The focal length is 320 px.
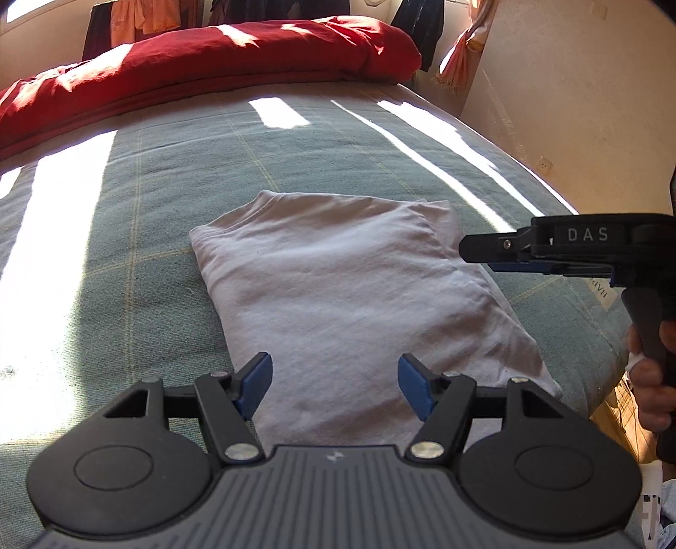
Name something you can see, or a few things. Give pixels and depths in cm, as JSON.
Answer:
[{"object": "green bed", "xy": [168, 190], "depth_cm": 32.2}]

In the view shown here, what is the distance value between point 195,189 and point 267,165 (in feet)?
0.326

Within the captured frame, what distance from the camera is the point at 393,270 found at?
0.249 meters

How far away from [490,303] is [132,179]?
0.427 metres

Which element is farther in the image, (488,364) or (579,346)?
(579,346)

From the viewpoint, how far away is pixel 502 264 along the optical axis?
183 mm

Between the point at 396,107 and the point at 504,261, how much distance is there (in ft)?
2.011

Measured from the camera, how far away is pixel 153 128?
0.437 meters

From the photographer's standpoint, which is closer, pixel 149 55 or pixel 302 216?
pixel 302 216

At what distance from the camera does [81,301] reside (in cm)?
20.7

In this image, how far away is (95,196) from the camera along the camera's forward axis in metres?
0.304

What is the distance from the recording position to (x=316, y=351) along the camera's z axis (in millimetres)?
198

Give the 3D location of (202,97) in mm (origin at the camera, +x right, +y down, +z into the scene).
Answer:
(-288, -413, 558)

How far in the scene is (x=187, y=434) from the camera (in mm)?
155

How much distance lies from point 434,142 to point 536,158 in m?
1.175

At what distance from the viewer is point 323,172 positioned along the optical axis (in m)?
0.377

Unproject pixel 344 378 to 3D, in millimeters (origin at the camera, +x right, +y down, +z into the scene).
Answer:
(6, 57, 191)

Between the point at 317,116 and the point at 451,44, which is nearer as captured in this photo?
the point at 317,116
